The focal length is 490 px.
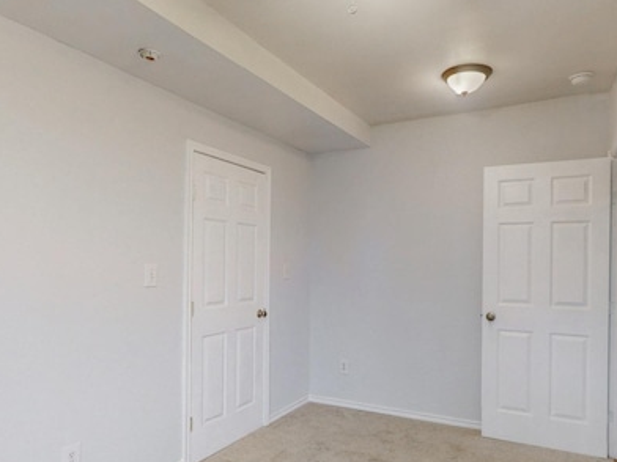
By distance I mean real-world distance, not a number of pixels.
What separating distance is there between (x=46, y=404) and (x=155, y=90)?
5.82 feet

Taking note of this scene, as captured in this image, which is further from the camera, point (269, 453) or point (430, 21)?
point (269, 453)

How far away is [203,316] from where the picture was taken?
3112 mm

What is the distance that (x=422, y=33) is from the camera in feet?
8.96

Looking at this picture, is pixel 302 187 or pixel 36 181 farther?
pixel 302 187

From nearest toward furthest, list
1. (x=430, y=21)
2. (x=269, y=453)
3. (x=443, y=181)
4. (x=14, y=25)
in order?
1. (x=14, y=25)
2. (x=430, y=21)
3. (x=269, y=453)
4. (x=443, y=181)

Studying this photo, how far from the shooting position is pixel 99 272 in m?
2.35

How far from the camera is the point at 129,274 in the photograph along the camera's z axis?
255cm

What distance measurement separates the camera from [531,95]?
12.3 feet

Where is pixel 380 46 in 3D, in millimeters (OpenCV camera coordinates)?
(377, -1015, 2854)

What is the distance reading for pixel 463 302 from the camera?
13.2ft

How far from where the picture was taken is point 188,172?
301 centimetres

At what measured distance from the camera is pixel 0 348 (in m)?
1.86

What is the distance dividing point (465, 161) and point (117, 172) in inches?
108

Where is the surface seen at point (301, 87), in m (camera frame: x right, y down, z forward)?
(-0.06, -0.92, 3.23)

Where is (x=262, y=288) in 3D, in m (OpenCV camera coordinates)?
(-0.37, 0.45, 3.78)

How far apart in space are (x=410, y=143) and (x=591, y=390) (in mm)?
2216

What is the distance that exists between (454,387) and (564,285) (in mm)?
1127

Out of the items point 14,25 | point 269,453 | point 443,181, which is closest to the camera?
point 14,25

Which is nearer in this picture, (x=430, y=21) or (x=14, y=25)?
(x=14, y=25)

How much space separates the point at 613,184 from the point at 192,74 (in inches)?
111

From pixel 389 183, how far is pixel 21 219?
3.04m

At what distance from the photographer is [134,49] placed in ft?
7.55
